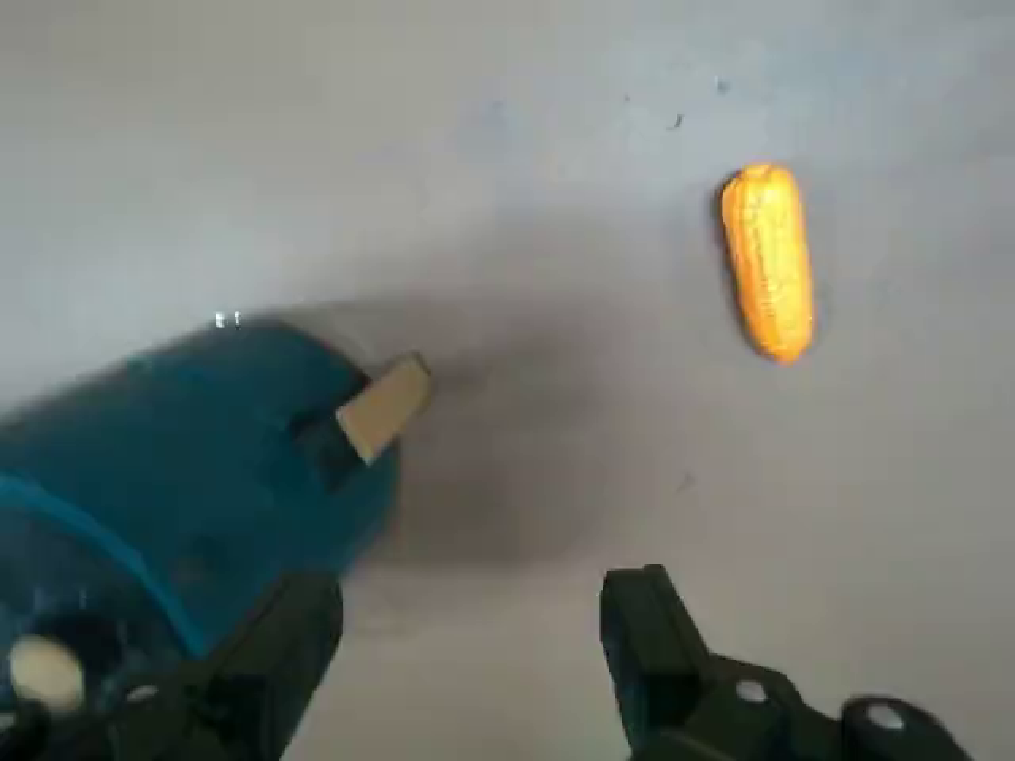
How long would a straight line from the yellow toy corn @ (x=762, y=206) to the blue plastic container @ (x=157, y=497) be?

Roughly 0.371 m.

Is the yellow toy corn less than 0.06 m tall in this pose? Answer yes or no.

Yes

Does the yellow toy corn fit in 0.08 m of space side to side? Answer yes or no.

Yes

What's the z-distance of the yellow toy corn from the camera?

Depth: 0.379 m.

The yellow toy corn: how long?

Best guess, 0.133 m.

